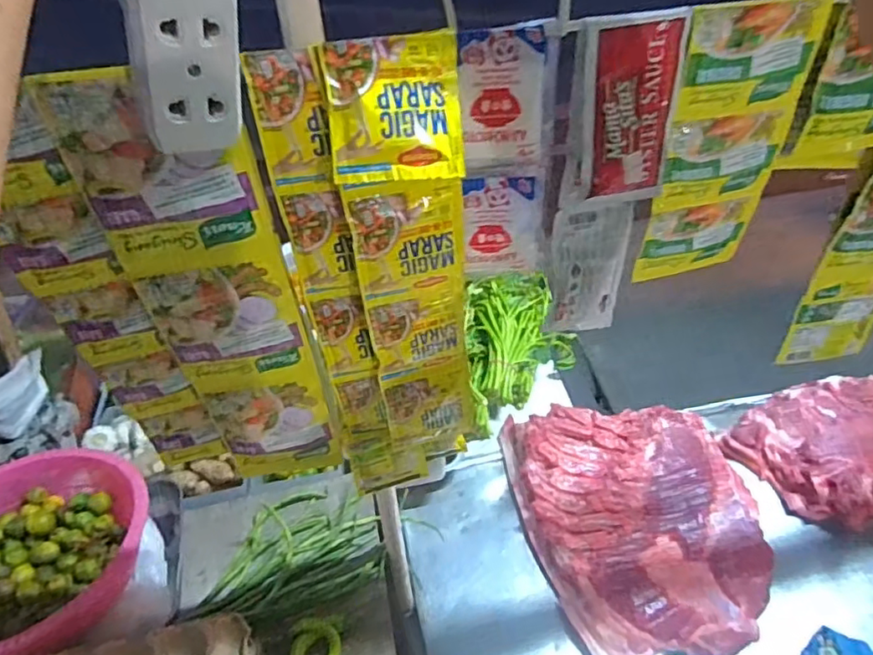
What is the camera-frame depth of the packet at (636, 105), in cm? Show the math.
Edge pixels: (642, 21), (632, 193)
Real span parallel to the image plane ≈ 10.4 cm
Span in pixels = sqrt((642 - 632)^2 + (193 - 21)^2) = 172 px
Focal length ≈ 590 px
Depth = focal length * real span / span in pixels = 590 * 10.4 / 172 = 35.7 cm
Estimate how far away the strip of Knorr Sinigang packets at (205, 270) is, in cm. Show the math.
Edge pixels: (114, 68), (327, 468)
Real span parallel to the image plane ≈ 30.7 cm
Span in pixels = sqrt((327 - 114)^2 + (468 - 68)^2) = 453 px
Depth = focal length * real span / span in pixels = 590 * 30.7 / 453 = 40.0 cm
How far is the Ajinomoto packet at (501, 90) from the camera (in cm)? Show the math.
Edge pixels: (506, 27), (506, 169)
Real span parallel to the image plane ≈ 8.0 cm
Span in pixels = 169 - 27 = 142 px
Depth = focal length * real span / span in pixels = 590 * 8.0 / 142 = 33.2 cm
